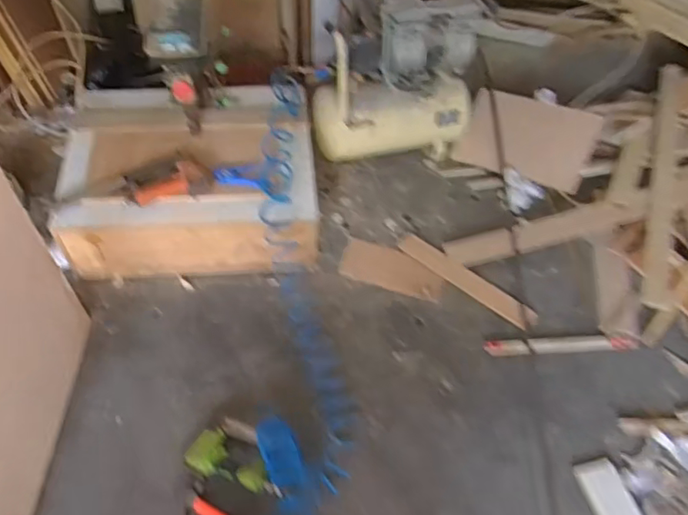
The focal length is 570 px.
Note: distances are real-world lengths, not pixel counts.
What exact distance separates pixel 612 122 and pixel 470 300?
1032 millimetres

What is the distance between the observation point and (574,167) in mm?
1850

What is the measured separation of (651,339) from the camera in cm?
158.9

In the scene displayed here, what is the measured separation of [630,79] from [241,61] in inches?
54.83

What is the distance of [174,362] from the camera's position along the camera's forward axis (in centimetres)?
149.8

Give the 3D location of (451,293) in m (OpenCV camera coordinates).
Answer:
(0.303, 0.103, 1.637)

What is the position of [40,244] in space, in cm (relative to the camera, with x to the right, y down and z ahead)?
(-67.8, -2.9, 123.7)

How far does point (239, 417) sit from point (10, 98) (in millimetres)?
1331

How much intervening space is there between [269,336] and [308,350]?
0.536ft

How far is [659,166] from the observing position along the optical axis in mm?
1820

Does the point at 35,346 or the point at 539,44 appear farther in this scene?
the point at 539,44

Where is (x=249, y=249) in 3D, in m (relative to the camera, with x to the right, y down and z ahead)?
(-0.253, -0.021, 1.516)

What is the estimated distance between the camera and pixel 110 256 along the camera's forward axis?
1.517 metres

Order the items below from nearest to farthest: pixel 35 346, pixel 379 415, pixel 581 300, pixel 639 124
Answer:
pixel 35 346, pixel 379 415, pixel 581 300, pixel 639 124

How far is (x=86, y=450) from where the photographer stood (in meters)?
1.279

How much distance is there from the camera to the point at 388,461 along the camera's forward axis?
1353mm

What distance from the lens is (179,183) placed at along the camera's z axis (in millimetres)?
1482

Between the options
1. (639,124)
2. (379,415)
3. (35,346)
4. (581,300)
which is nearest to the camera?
(35,346)

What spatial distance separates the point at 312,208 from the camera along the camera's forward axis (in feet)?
5.065

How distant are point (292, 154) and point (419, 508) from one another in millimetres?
939

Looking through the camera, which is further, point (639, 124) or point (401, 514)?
point (639, 124)

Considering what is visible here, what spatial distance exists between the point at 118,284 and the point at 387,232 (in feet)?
2.638
